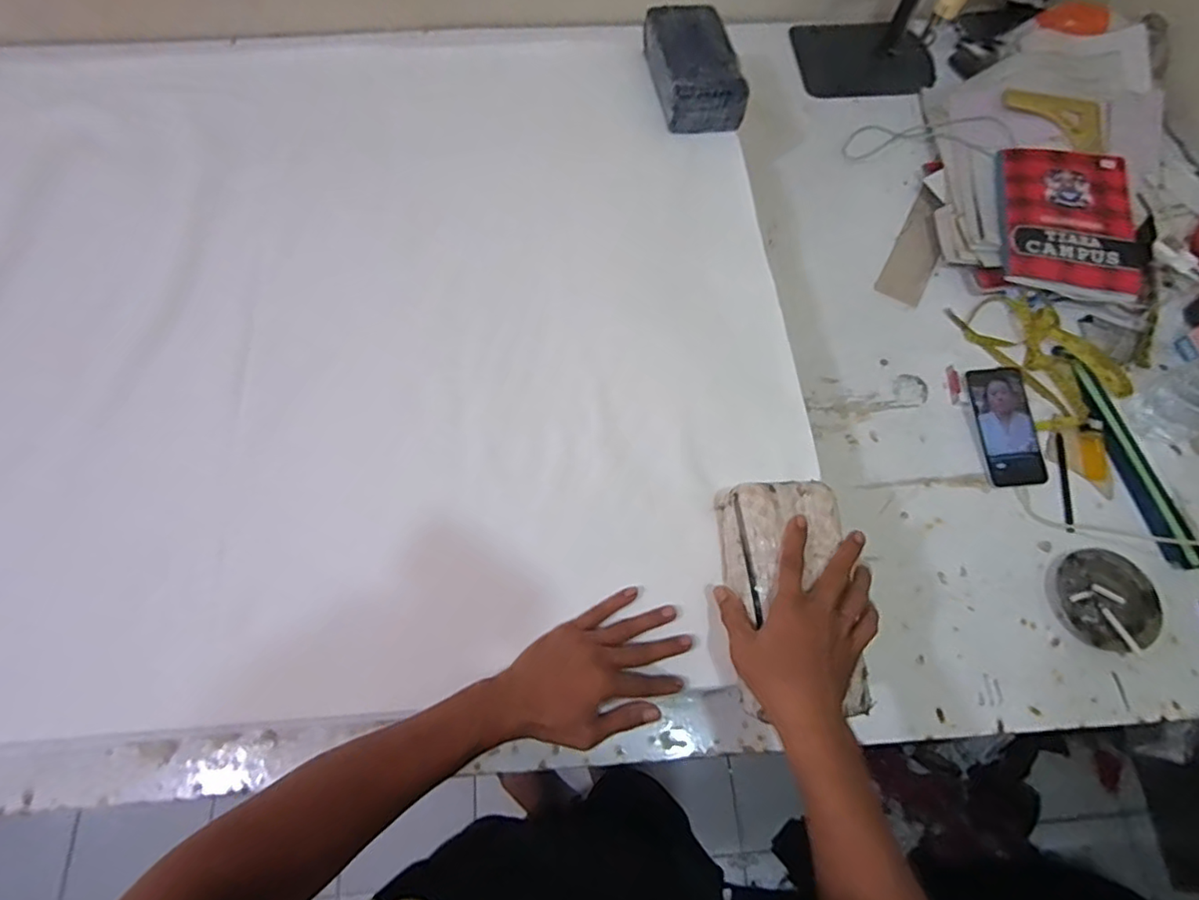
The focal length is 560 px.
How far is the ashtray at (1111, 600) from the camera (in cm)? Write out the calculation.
Edge pixels: (1049, 600), (1160, 600)
Physical size ≈ 13.2 cm
Size in the image = 1160 - 1049 = 111 px
Distance from the camera = focal length * physical size / size in the image = 560 * 13.2 / 111 = 66.6 cm
